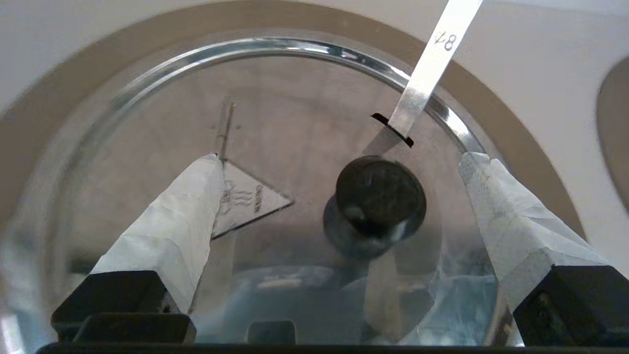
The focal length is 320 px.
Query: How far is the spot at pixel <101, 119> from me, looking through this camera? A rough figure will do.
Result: 17 centimeters
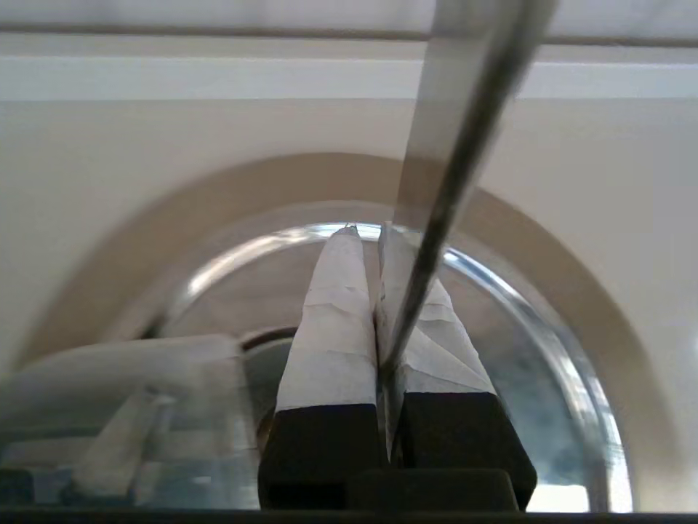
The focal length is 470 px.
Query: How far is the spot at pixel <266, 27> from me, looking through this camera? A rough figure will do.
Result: 26 centimeters
